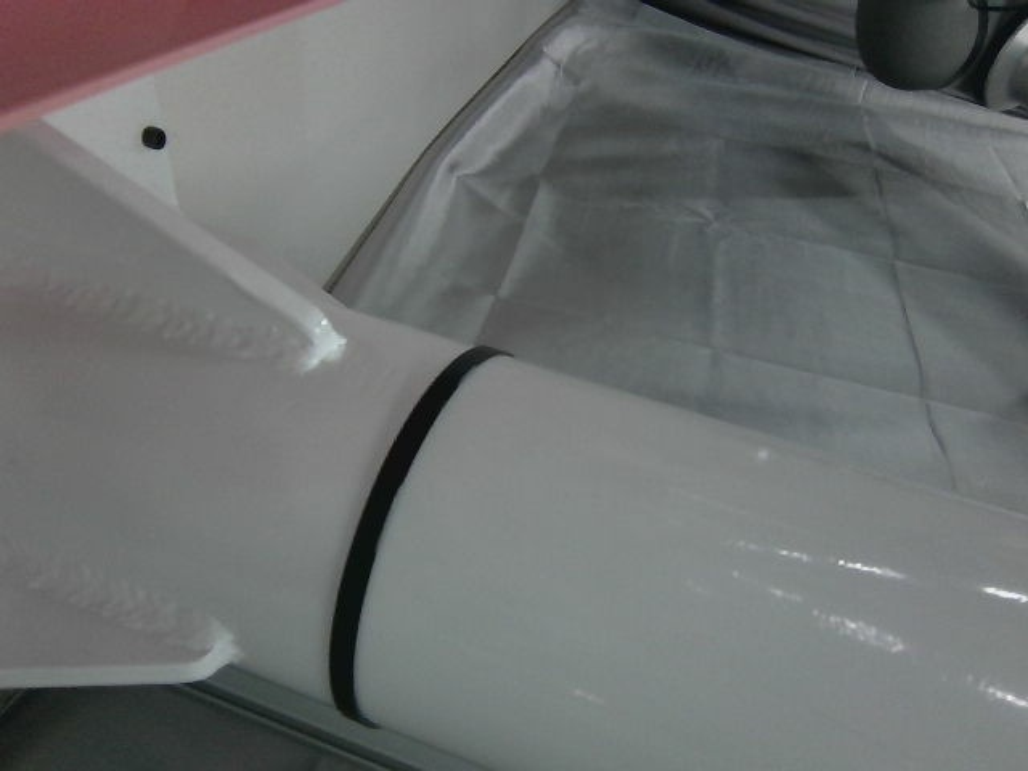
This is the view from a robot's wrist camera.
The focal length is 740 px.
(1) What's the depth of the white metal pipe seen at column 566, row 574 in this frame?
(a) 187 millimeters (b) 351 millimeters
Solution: a
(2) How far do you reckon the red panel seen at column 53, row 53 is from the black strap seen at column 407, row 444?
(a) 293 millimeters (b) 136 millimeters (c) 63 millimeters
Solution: b
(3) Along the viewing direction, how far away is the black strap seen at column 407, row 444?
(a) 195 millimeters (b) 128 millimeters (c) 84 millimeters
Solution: a
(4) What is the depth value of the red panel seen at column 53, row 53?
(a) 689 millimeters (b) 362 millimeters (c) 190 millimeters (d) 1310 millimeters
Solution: c
